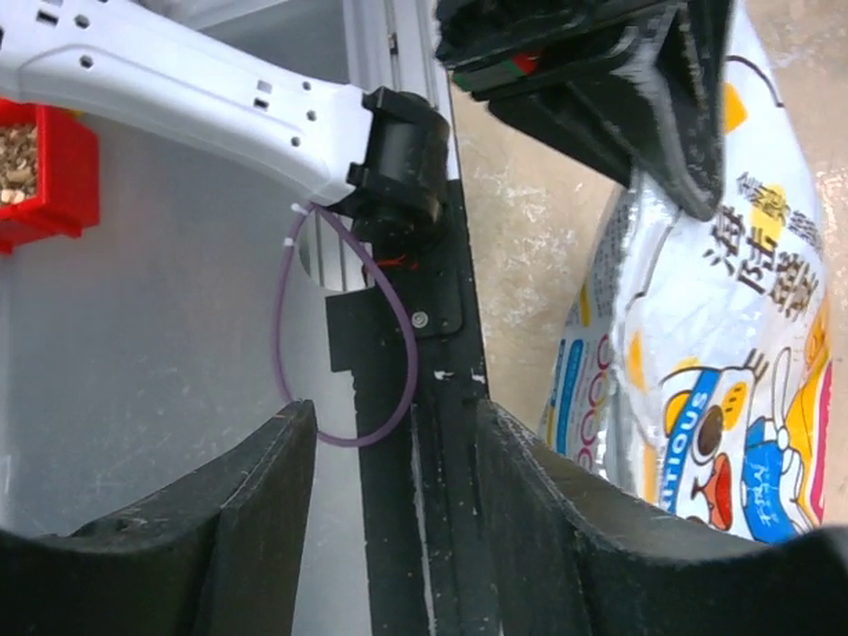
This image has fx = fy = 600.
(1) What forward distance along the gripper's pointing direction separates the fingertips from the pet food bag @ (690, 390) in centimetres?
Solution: Approx. 5.8 cm.
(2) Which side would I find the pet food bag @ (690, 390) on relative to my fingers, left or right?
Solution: Right.
